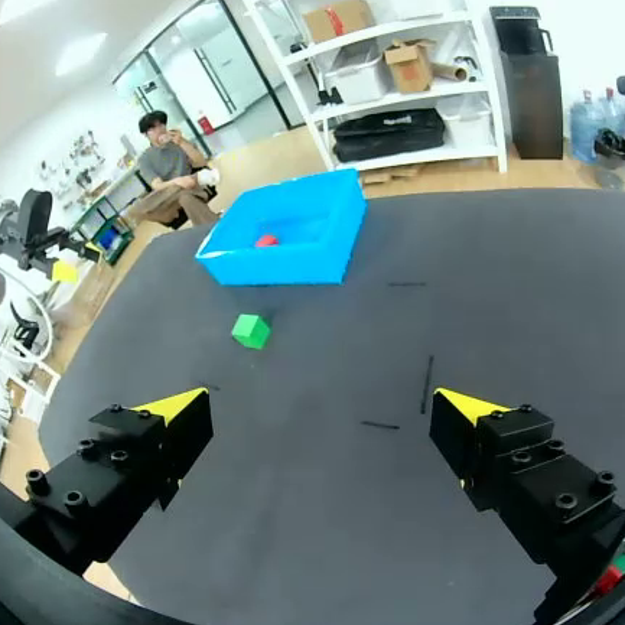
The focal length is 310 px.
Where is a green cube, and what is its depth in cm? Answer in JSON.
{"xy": [250, 331], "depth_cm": 35.0}
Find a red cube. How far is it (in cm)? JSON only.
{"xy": [264, 238], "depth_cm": 45.9}
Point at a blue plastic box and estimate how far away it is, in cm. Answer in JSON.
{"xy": [312, 256], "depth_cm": 35.1}
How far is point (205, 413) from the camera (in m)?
0.093
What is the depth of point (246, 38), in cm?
258.7
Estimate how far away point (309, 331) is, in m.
0.357
